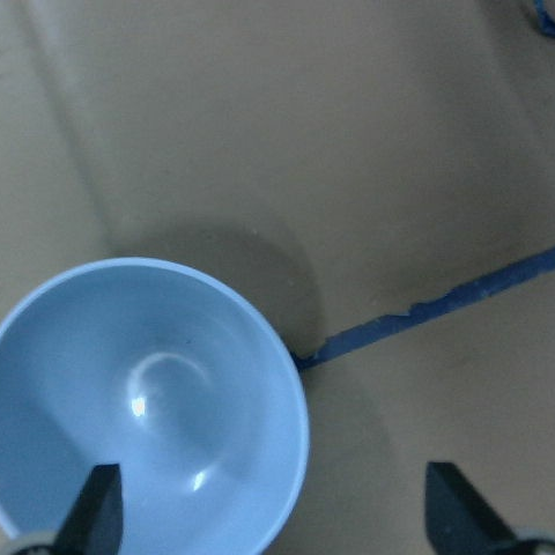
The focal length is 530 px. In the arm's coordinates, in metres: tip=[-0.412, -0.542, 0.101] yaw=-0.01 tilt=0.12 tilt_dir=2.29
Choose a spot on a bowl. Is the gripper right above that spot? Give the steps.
Bowl: at (133, 363)
Going straight down, the gripper lands at: (278, 412)
Error right in the picture: about -0.068 m
Error up in the picture: about 0.017 m
Picture right, in the arm's axes = (cos(yaw), sin(yaw)) = (cos(-0.01), sin(-0.01)) = (1.000, -0.010)
Picture up, in the arm's axes = (-sin(yaw), cos(yaw)) = (0.010, 1.000)
Move = error right * picture right + error up * picture up = -0.068 * (1.000, -0.010) + 0.017 * (0.010, 1.000) = (-0.068, 0.018) m
New position = tip + move = (-0.412, -0.542) + (-0.068, 0.018) = (-0.480, -0.524) m
Distance to move = sqrt((-0.068)^2 + 0.018^2) = 0.070 m
Lined up (within 0.02 m)? 0.070 >= 0.02, so no
